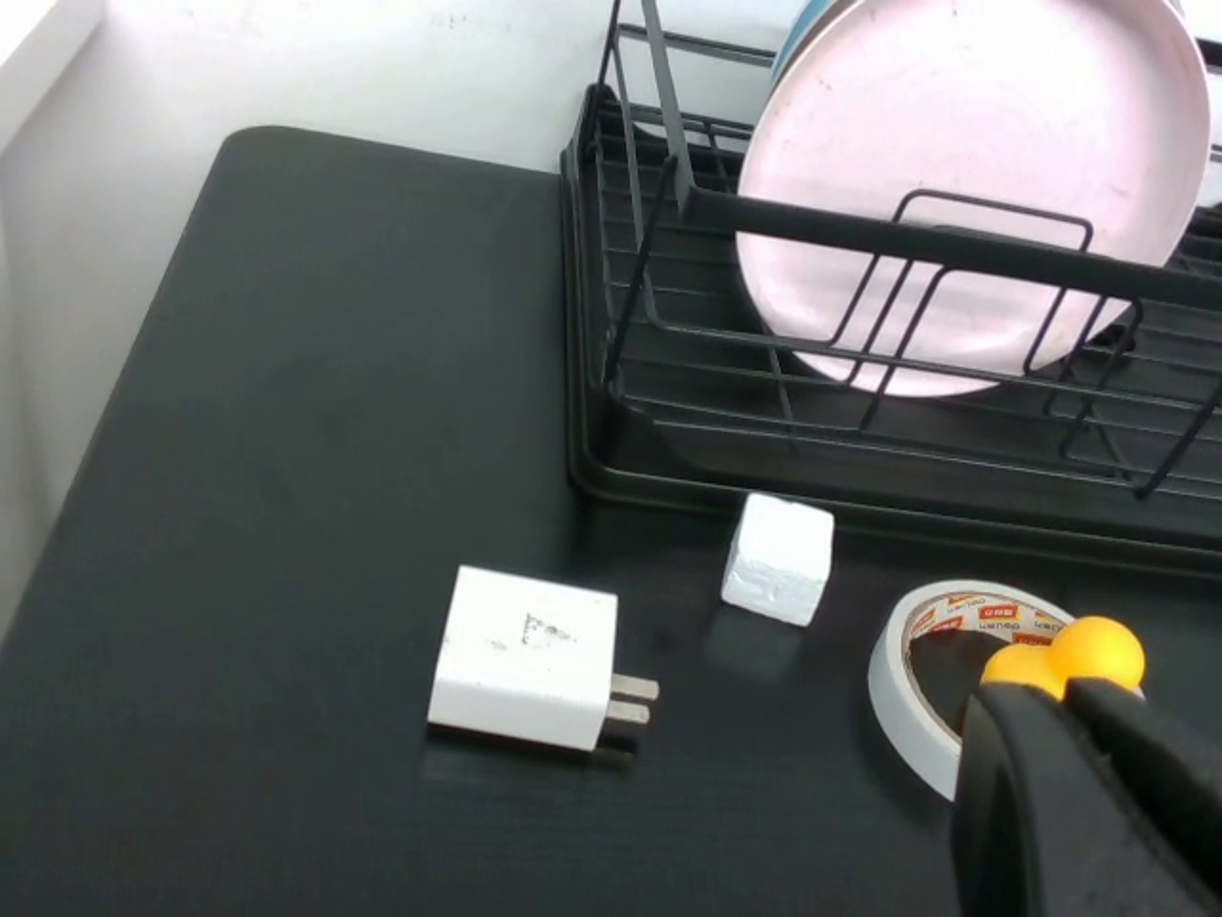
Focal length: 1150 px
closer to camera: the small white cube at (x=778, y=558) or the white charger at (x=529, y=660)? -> the white charger
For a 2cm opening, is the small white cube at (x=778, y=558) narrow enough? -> no
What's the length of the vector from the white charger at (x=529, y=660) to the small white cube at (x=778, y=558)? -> 0.106m
